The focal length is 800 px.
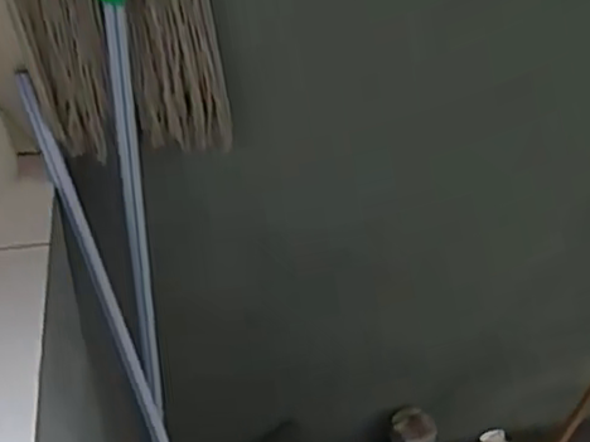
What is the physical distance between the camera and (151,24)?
101.1 cm

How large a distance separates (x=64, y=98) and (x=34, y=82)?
0.037m

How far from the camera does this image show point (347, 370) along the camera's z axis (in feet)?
5.264

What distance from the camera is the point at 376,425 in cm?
158.4

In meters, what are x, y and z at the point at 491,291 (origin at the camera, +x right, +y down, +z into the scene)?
(0.400, 0.144, 1.597)

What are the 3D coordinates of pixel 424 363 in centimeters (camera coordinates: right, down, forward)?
(27.0, 29.8, 163.1)

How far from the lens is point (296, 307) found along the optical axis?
5.377ft

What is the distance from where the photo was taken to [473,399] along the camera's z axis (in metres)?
1.646

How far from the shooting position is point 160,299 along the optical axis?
141.6cm

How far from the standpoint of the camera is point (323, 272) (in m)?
1.604

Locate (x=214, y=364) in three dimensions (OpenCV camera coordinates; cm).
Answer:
(-14.9, 27.2, 150.0)

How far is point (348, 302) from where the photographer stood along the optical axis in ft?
5.277

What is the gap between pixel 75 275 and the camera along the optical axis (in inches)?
43.12

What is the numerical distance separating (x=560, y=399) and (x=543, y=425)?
0.073 meters

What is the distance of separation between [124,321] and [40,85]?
12.55 inches
